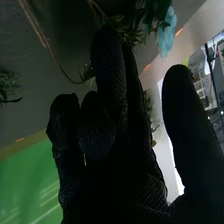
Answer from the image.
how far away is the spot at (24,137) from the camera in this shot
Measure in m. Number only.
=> 0.270
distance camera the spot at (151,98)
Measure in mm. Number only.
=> 2912
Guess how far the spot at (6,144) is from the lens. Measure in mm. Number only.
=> 254
